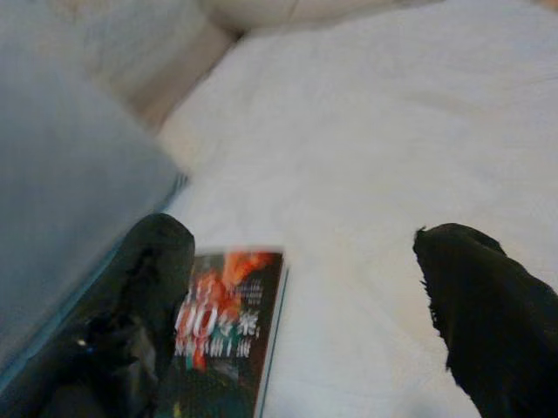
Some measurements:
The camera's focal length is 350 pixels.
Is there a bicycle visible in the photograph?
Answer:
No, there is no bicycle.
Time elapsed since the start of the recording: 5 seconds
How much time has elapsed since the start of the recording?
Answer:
The elapsed time is 5 seconds.
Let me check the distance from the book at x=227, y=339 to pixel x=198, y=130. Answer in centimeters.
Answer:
Estimated: 38.7cm.
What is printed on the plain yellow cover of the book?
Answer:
The cover is not plain yellow; it is dark with red and white markings.
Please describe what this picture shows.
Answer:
Two dark gripper fingers extend over a pale, cloth-like surface on which a book with a dark and red cover lies, with a blue-grey cushion-like object at the left.
